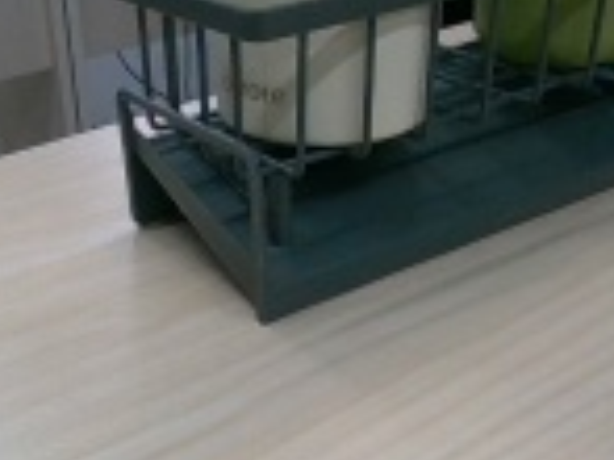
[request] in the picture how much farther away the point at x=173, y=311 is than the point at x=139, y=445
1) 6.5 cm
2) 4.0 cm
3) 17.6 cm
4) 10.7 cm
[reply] 1)
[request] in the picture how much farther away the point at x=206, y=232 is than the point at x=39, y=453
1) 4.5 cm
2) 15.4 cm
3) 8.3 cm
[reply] 3)
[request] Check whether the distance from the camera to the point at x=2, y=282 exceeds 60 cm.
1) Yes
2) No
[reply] 2)
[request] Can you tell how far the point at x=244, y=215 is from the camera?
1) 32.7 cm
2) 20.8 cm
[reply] 1)
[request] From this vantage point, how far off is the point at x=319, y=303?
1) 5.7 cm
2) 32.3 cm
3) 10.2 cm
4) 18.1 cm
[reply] 2)
